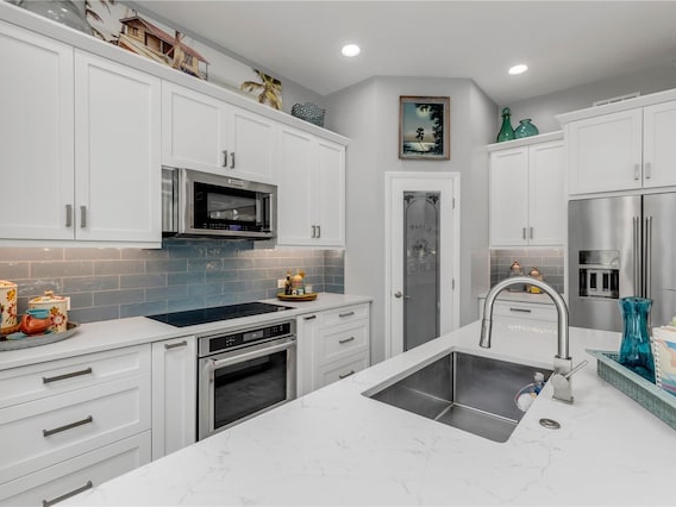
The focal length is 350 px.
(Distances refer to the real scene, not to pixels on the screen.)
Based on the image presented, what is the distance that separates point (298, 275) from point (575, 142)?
252 centimetres

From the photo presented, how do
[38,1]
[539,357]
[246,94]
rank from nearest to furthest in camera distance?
[539,357] → [38,1] → [246,94]

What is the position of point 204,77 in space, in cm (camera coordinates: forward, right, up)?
(262, -99, 130)

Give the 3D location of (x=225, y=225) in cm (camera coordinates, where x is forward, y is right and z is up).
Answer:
(234, -74, 18)

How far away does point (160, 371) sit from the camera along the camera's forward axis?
5.81ft

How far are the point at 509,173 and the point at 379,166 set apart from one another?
1311 mm

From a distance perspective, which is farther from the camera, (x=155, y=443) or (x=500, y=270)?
(x=500, y=270)

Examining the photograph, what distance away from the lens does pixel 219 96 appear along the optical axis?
92.1 inches

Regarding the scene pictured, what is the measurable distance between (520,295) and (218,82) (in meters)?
3.19

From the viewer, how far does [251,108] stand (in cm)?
255

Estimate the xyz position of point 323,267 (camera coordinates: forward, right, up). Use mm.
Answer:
(3670, -154, -141)

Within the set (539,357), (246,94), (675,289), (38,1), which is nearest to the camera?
(539,357)

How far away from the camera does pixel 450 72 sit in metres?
3.16

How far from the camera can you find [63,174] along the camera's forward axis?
1697 millimetres

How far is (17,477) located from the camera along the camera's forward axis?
137 cm

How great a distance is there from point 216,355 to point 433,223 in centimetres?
219

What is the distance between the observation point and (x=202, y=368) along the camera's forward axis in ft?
6.33

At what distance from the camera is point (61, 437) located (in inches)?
58.0

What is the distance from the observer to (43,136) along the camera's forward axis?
1.63 metres

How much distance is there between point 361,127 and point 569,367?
9.24 feet

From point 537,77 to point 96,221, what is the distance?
3643mm

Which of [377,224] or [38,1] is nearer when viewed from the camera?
[38,1]

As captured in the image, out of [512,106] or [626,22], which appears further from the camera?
[512,106]
